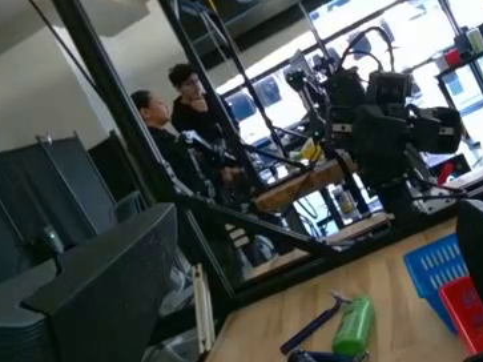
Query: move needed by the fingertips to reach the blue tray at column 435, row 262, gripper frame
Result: right 0.156 m; down 0.231 m; forward 0.316 m
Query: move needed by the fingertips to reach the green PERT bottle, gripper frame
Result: right 0.068 m; down 0.307 m; forward 0.300 m
